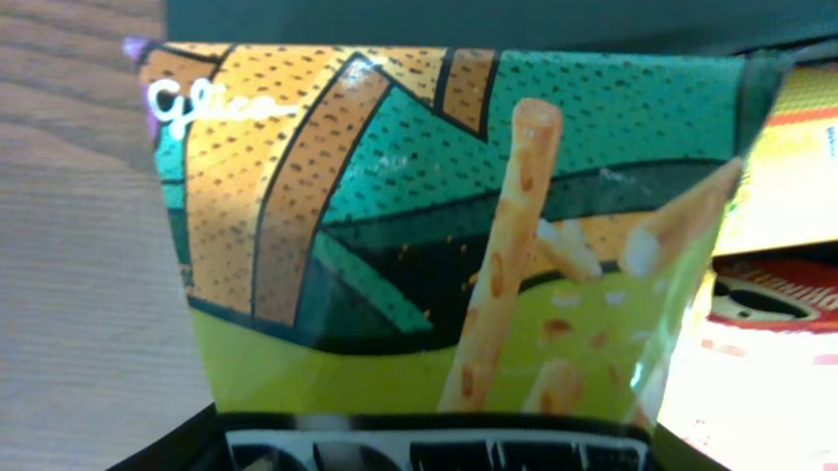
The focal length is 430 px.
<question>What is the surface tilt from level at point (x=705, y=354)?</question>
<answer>22 deg.</answer>
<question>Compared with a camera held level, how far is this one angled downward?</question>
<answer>77 deg.</answer>
